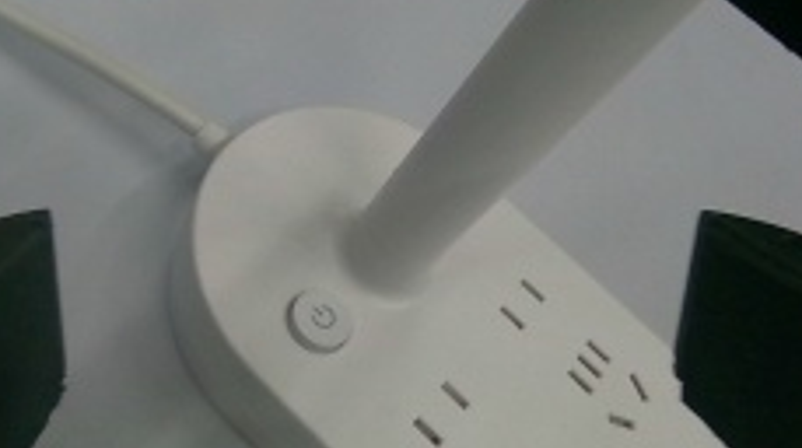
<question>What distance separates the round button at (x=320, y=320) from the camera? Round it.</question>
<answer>18 cm</answer>
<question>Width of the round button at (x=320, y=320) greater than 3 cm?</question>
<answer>Nope</answer>
